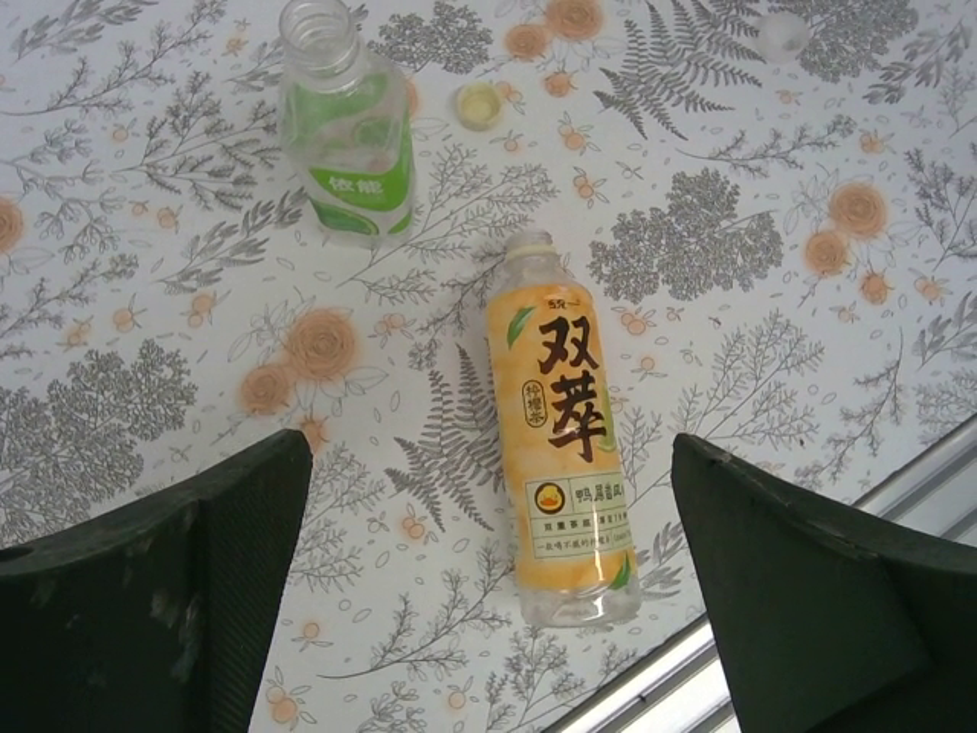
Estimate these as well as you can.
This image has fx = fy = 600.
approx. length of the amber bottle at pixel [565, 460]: 208mm
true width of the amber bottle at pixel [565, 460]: 59mm
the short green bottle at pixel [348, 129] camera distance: 267mm
